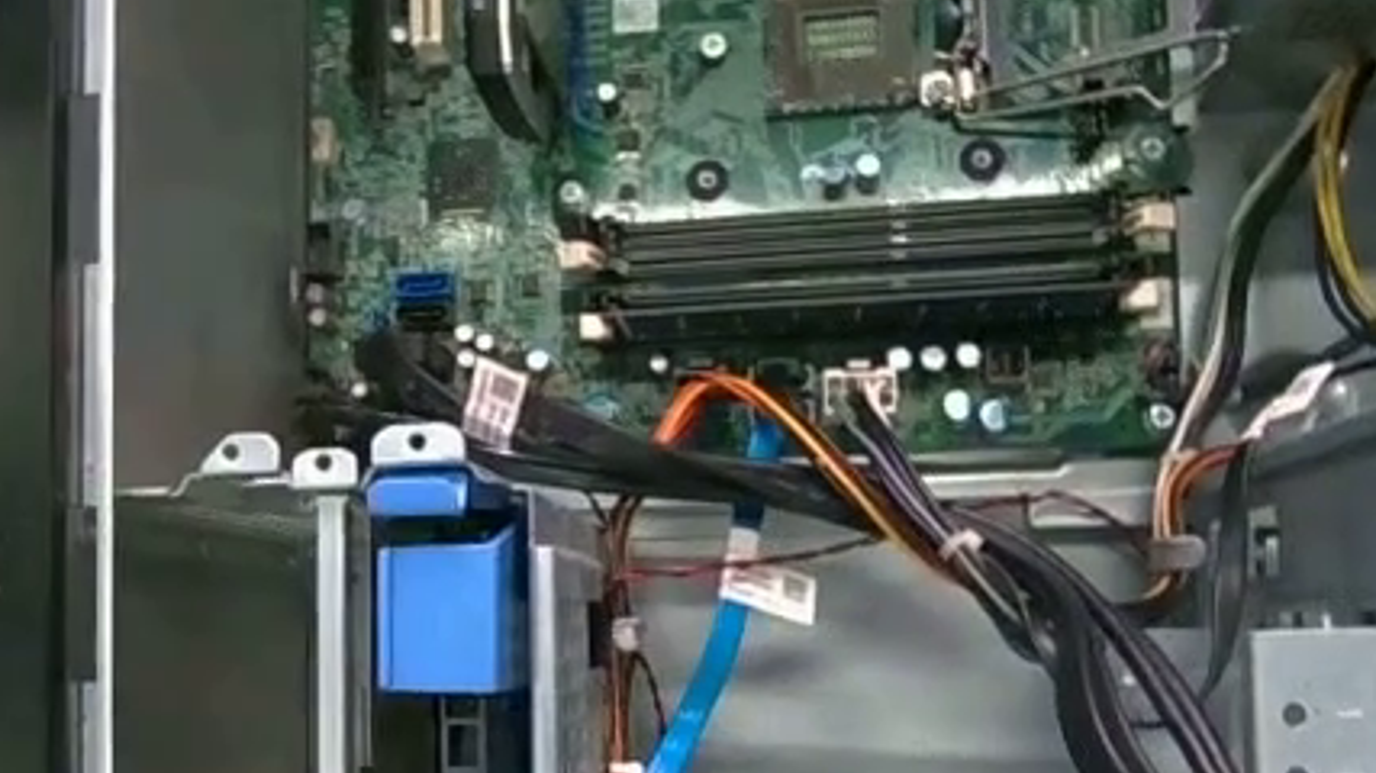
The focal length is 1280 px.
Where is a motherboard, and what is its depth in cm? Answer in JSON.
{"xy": [778, 85], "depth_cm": 35.9}
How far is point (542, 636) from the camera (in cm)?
23.6
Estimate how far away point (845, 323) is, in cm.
33.7
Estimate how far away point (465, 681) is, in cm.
22.7
